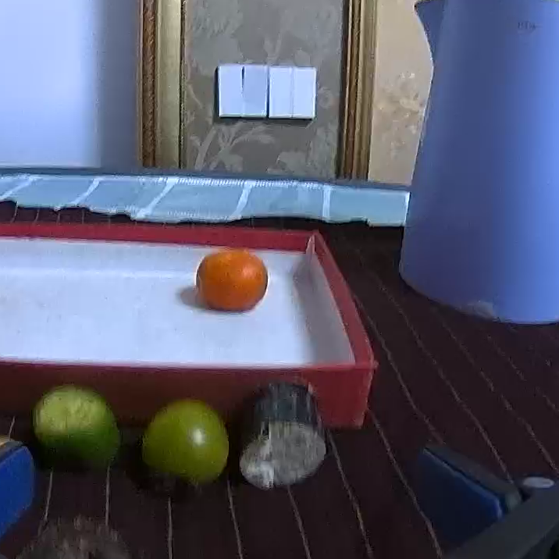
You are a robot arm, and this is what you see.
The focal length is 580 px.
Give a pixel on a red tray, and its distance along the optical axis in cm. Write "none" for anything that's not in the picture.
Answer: (64, 373), 23.8 centimetres
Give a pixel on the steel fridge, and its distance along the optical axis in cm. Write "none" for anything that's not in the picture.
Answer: none
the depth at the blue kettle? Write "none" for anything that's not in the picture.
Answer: About 33.1 centimetres.
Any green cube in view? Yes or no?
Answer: no
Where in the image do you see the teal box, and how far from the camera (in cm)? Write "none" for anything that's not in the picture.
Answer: none
